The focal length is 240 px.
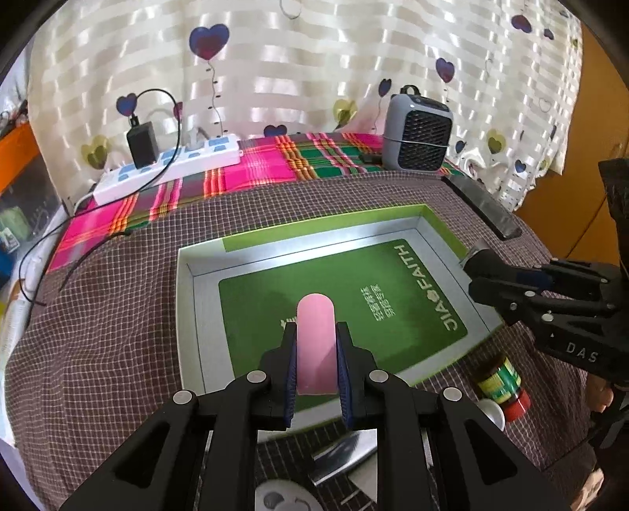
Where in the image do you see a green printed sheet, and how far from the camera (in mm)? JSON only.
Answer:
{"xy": [354, 298], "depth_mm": 189}

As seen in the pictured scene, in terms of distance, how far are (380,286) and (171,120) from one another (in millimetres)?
434

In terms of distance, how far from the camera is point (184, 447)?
45 mm

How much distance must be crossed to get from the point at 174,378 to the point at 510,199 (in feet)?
3.443

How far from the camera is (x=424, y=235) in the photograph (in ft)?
0.790

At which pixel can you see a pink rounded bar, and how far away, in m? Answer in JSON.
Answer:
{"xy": [315, 342], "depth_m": 0.101}

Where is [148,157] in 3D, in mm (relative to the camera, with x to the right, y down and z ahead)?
(-250, -166, 276)

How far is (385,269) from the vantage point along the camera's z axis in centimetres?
21.1

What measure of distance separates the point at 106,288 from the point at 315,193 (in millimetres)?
258

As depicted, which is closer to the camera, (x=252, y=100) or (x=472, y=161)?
(x=252, y=100)

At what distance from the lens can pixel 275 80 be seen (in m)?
0.319

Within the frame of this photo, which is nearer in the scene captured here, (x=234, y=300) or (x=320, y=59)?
(x=234, y=300)

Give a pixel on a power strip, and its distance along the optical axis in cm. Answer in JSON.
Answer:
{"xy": [173, 171], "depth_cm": 29.5}

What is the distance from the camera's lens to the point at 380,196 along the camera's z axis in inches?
11.70

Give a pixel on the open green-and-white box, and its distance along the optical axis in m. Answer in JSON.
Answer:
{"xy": [205, 275], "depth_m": 0.194}

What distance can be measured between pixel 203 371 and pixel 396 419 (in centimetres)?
13.3

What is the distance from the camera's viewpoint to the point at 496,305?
4.83 inches

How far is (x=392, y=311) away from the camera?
0.183 m

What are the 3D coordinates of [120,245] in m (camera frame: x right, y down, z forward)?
(-0.190, -0.021, 0.182)

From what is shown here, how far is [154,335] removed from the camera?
5.98 inches

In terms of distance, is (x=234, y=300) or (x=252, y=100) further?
(x=252, y=100)

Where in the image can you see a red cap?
[517, 407]
